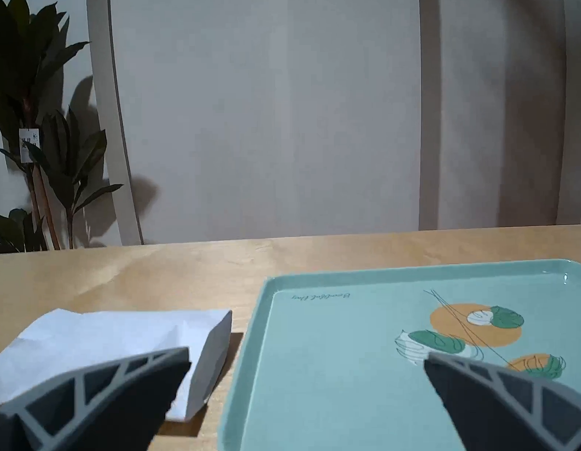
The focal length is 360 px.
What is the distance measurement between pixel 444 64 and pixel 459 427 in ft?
5.787

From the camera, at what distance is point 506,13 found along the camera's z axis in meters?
1.466

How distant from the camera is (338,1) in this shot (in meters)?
1.318

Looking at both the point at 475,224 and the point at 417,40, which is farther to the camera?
the point at 475,224

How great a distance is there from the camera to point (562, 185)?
1.588 metres

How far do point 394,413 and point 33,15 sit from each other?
170.7cm

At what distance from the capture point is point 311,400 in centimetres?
20.7

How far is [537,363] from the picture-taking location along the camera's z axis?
21.3 centimetres

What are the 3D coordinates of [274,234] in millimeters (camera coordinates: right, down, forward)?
(-79, 41, 1700)

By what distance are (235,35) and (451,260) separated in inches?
57.19

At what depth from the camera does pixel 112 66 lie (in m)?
1.525

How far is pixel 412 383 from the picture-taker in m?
0.211

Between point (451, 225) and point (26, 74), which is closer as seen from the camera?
point (26, 74)

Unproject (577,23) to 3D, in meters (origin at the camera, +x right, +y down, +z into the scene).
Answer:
(1.290, -0.942, 1.363)

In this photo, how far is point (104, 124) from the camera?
1.460 metres

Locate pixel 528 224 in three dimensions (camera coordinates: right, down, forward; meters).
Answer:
(1.201, -0.015, 1.675)

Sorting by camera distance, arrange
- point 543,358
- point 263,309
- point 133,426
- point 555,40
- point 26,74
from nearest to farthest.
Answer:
point 133,426 < point 543,358 < point 263,309 < point 26,74 < point 555,40

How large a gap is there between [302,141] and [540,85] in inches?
46.51

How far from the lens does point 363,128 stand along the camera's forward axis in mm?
1422

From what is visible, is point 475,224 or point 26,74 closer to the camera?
point 26,74

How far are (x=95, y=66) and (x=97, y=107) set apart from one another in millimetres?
169

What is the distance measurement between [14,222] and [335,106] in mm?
1260

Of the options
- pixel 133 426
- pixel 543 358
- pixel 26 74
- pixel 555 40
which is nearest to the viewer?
pixel 133 426
